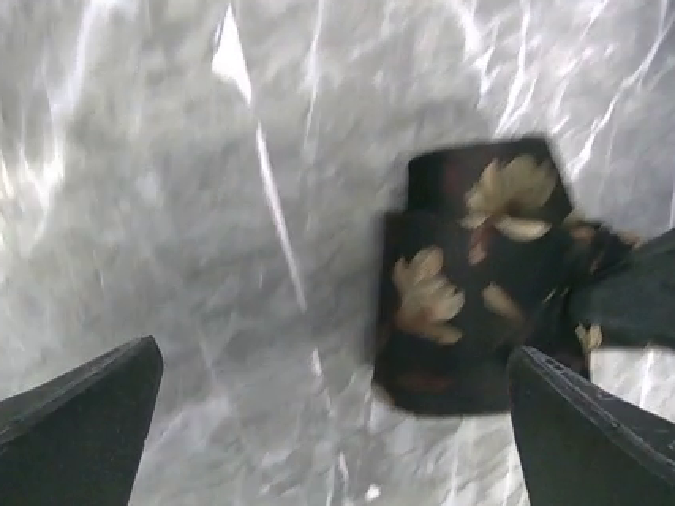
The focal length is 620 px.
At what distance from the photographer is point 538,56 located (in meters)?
0.249

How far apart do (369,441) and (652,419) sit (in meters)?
0.145

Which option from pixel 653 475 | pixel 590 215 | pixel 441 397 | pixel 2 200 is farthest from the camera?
pixel 590 215

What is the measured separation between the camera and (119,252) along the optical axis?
0.190 meters

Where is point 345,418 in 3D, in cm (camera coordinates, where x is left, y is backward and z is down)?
(-0.3, -22.3, 6.0)

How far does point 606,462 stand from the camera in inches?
3.49

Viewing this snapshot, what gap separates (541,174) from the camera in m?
0.195

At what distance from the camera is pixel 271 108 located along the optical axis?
0.207 m

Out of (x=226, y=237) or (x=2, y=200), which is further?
(x=226, y=237)

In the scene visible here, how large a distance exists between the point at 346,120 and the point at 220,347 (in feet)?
0.290

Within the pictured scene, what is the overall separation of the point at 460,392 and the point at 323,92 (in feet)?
0.363

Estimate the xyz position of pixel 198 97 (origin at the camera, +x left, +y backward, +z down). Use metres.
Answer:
(0.043, -0.197, -0.049)

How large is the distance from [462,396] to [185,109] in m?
0.126

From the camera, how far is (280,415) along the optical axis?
0.699ft

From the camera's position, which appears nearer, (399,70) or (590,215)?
(399,70)

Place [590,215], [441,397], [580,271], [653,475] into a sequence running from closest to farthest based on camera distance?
1. [653,475]
2. [441,397]
3. [580,271]
4. [590,215]

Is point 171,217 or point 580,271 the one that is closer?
point 171,217

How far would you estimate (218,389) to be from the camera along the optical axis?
204mm

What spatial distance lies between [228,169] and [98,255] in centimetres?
4.8

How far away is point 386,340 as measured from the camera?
204 millimetres

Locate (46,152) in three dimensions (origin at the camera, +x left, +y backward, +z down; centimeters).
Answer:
(8.4, -18.1, -2.9)

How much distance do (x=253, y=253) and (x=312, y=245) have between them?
0.068 feet

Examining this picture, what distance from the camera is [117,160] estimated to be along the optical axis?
0.189 metres
